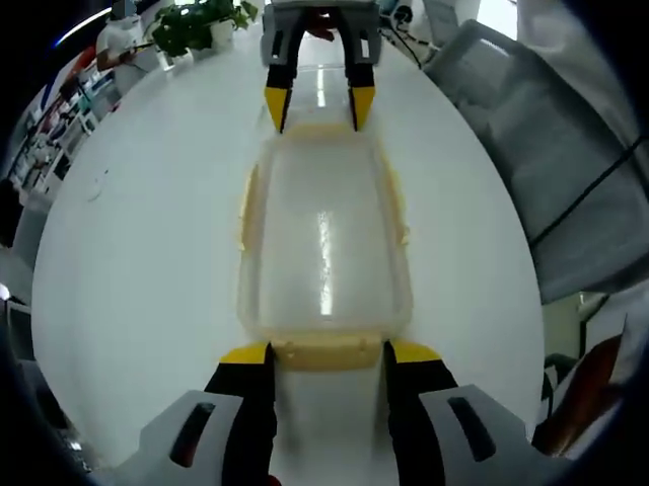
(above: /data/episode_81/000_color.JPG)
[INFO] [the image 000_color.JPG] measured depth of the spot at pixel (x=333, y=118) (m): 0.206
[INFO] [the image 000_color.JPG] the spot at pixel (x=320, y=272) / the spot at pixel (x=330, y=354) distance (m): 0.054
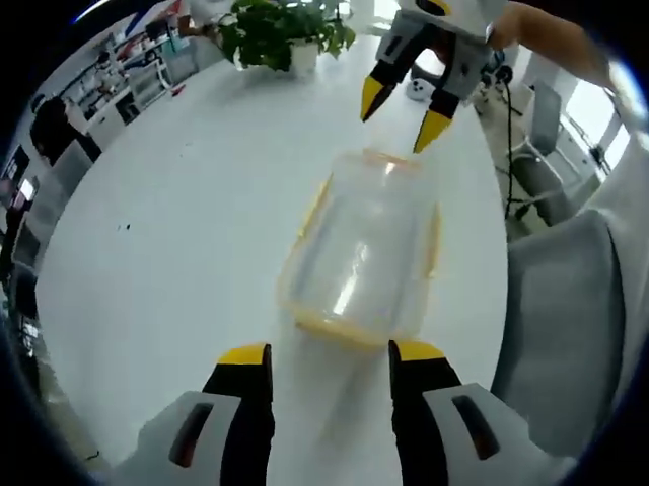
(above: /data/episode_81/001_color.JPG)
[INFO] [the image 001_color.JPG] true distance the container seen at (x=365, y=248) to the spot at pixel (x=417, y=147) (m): 0.124
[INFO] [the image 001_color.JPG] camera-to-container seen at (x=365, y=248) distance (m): 0.242
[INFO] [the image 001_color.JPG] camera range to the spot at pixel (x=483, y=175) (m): 0.314
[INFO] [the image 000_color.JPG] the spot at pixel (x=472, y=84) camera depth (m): 0.219
